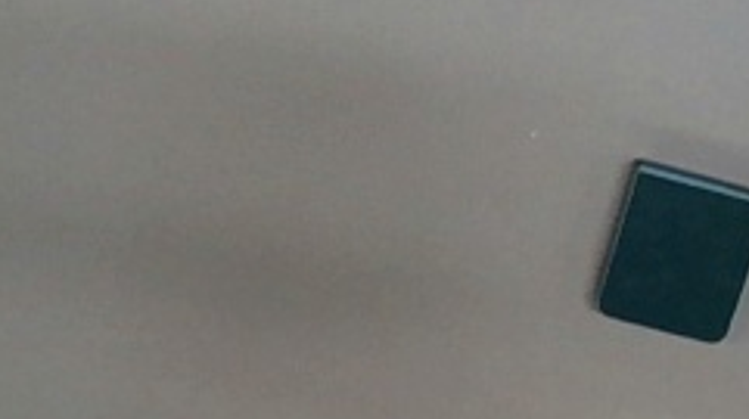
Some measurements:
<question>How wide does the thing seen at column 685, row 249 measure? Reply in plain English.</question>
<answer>Probably around 7.5 cm.</answer>
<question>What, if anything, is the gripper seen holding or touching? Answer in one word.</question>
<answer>Nothing</answer>
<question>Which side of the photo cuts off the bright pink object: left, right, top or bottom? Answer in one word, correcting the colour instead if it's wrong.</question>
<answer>Teal</answer>
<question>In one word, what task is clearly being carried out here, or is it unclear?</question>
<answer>Unclear</answer>
